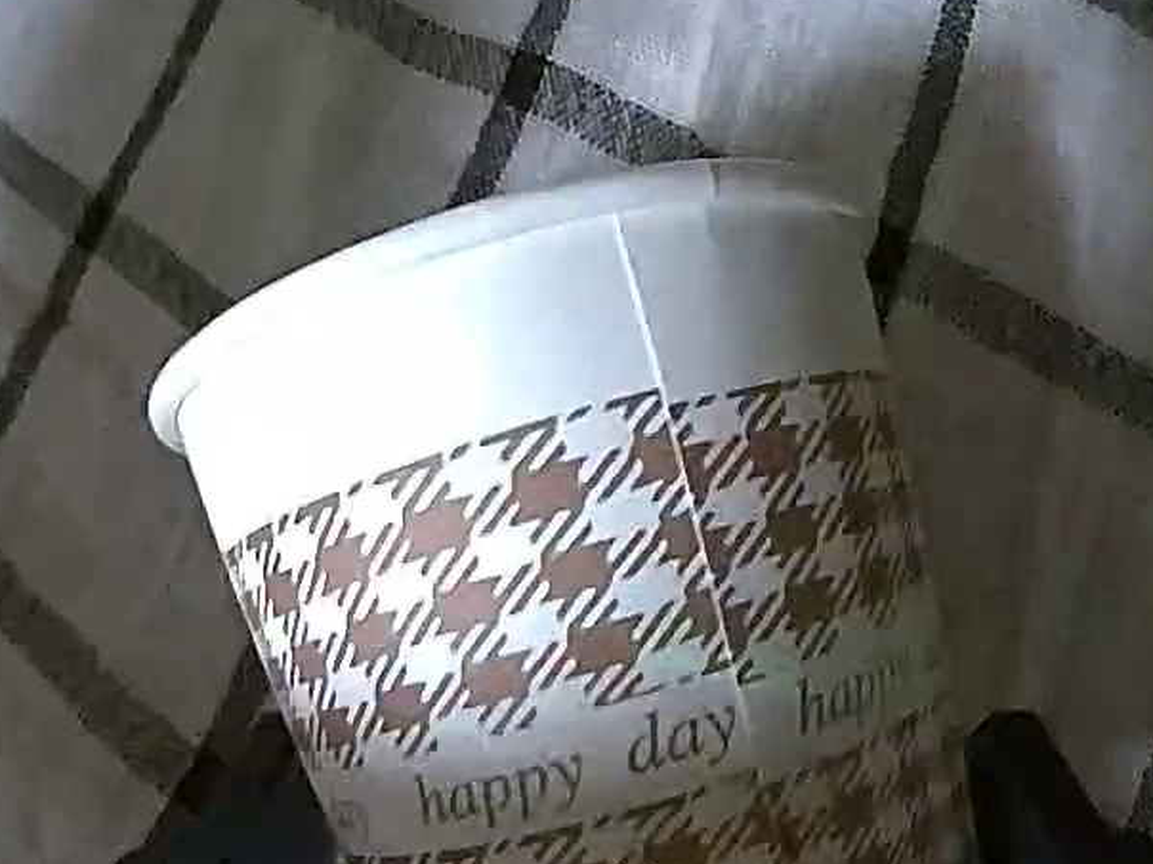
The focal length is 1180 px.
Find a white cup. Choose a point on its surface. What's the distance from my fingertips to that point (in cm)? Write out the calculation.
Where the fingertips would meet: pixel (653, 750), depth ≈ 12.9 cm
White cup: pixel (558, 500), depth ≈ 7.9 cm
Ahead = object depth − fingertip depth = 7.9 − 12.9 = -5.0 cm
Right of the fingertips ≈ -0.7 cm
Down from the fingertips ≈ -3.2 cm
Total distance = √(ahead² + right² + down²) = √((-5.0)² + (-0.7)² + (-3.2)²) = 6.0 cm
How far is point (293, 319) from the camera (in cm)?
8.1
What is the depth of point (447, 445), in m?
0.079
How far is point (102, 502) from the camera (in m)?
0.153
